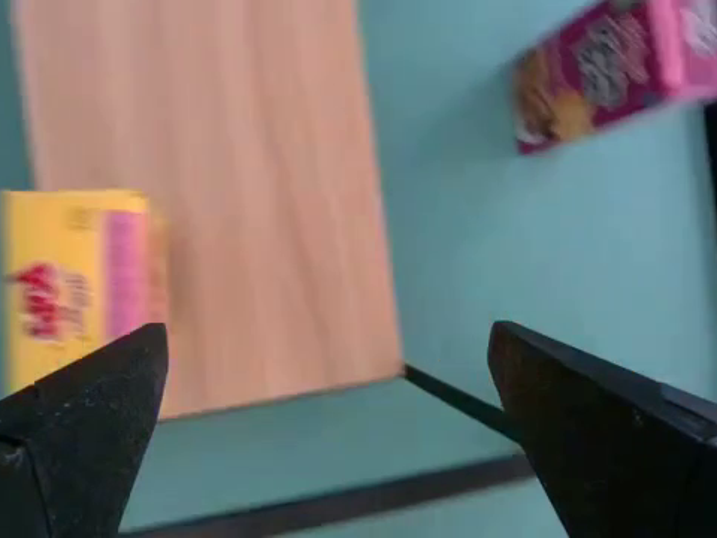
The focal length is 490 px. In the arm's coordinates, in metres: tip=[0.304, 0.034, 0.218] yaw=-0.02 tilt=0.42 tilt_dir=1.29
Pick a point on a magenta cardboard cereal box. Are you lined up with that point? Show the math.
Magenta cardboard cereal box: pixel (634, 59)
Going straight down, the gripper lands at: (276, 314)
Gap right in the picture: about 0.185 m
Gap up in the picture: about 0.139 m
Picture right, in the arm's axes = (cos(yaw), sin(yaw)) = (cos(-0.02), sin(-0.02)) = (1.000, -0.020)
Picture up, in the arm's axes = (-sin(yaw), cos(yaw)) = (0.020, 1.000)
Move = gap right * picture right + gap up * picture up = 0.185 * (1.000, -0.020) + 0.139 * (0.020, 1.000) = (0.188, 0.135) m
Goal = tip + move = (0.304, 0.034) + (0.188, 0.135) = (0.492, 0.169) m
Distance to move = sqrt(0.188^2 + 0.135^2) = 0.231 m
Lined up (within 0.02 m)? 0.231 >= 0.02, so no
